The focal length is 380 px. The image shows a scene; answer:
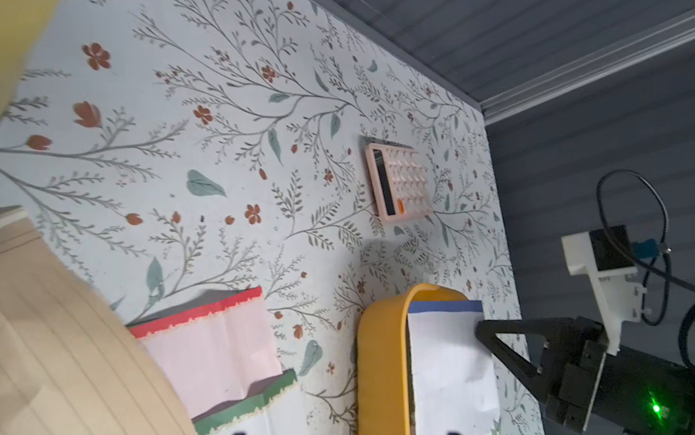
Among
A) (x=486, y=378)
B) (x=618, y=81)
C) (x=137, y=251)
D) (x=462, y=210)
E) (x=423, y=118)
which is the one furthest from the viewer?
(x=618, y=81)

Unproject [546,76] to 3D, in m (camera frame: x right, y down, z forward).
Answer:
(0.399, -0.263, 0.783)

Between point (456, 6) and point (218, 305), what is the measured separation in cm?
50.5

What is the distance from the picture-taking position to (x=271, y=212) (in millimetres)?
326

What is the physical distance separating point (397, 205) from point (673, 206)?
0.544m

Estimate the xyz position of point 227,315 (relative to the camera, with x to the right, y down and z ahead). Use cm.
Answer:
(-8.4, 6.5, 26.5)

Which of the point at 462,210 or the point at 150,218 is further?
the point at 462,210

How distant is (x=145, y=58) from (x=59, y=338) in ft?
0.591

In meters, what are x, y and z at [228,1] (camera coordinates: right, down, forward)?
(-0.104, -0.175, 0.341)

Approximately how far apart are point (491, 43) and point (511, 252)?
401 millimetres

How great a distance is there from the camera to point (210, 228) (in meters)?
0.280

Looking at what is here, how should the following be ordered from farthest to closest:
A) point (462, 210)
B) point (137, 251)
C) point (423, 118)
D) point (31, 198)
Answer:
point (462, 210) → point (423, 118) → point (137, 251) → point (31, 198)

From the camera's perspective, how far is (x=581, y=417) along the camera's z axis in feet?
0.930

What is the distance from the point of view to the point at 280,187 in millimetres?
339

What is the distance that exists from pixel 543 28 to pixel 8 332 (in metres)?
0.743

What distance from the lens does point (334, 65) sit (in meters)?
0.442

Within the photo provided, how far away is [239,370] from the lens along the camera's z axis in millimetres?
265

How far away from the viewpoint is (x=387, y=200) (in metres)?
0.435

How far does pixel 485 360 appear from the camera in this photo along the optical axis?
36.5 cm

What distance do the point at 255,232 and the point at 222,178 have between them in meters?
0.047

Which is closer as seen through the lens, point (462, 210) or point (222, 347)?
point (222, 347)

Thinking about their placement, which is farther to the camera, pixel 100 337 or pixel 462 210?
pixel 462 210

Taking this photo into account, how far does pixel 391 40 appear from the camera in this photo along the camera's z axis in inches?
23.86
